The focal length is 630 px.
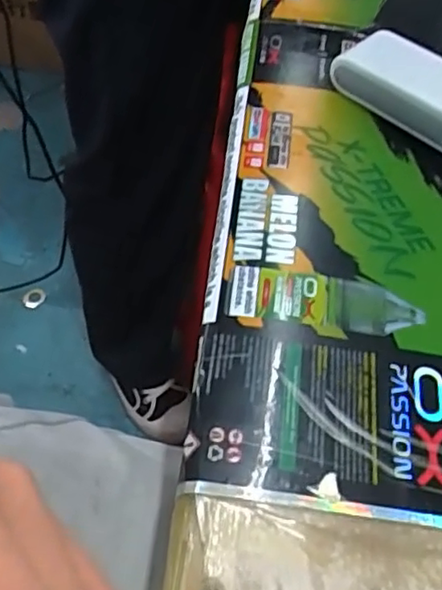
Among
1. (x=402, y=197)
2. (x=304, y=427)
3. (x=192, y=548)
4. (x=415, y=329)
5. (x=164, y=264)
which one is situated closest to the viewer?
(x=192, y=548)

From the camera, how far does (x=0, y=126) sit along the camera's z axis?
4.353 ft

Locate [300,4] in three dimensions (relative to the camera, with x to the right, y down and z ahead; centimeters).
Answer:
(5.1, -18.7, 39.3)

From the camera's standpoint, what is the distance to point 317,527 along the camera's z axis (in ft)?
0.748

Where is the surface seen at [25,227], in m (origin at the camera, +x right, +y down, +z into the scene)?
(-0.379, -0.130, 1.206)

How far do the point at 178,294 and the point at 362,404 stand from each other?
623 millimetres

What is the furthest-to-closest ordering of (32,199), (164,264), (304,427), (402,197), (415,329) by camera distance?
(32,199) > (164,264) > (402,197) > (415,329) > (304,427)

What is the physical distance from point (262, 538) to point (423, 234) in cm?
16.0

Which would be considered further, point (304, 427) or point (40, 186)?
point (40, 186)

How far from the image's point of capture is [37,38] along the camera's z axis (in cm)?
137.3

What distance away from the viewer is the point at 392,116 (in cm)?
32.9

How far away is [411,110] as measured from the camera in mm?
319

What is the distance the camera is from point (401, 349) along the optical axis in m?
0.267

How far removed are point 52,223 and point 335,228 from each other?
0.990 meters

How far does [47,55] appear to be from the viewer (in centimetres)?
135.7

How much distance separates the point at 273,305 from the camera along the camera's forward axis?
0.892ft

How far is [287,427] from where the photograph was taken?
24.4 centimetres

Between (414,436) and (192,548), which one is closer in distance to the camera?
(192,548)

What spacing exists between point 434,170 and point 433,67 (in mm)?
59

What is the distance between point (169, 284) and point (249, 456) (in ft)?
2.045

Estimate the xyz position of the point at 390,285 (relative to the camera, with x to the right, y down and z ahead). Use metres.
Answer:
(0.077, -0.004, 0.283)

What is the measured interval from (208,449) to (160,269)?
1.980 ft

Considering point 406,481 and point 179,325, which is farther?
point 179,325
